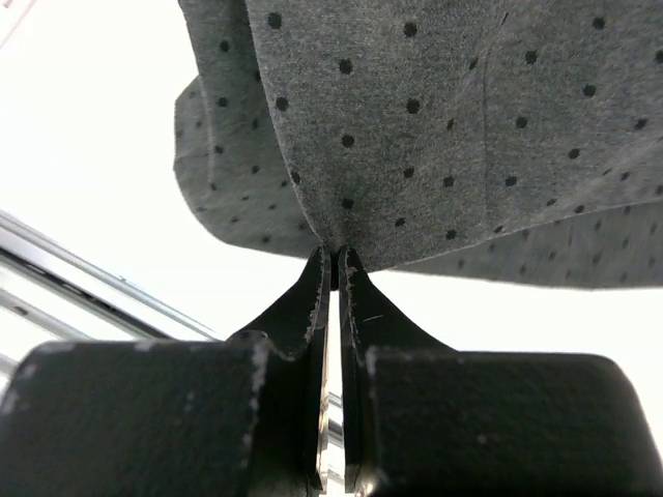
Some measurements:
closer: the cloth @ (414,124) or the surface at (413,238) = The cloth @ (414,124).
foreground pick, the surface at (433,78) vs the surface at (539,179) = The surface at (433,78).
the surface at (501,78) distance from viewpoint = 160mm.
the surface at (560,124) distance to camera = 168mm.
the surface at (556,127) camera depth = 168mm.
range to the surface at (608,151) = 171mm.
